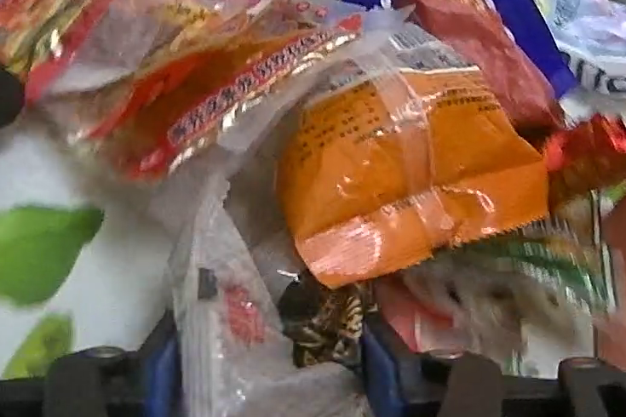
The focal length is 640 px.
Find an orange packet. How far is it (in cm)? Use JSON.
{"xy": [404, 168], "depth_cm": 16.5}
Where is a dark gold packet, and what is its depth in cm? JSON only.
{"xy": [328, 330], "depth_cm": 13.7}
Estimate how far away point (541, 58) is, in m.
0.310
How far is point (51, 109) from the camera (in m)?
0.217
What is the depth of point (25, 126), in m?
0.215
